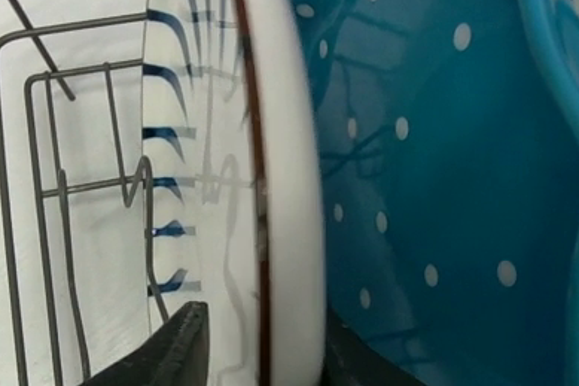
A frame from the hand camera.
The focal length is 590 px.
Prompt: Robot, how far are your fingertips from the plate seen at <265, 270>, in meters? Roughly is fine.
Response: 0.05

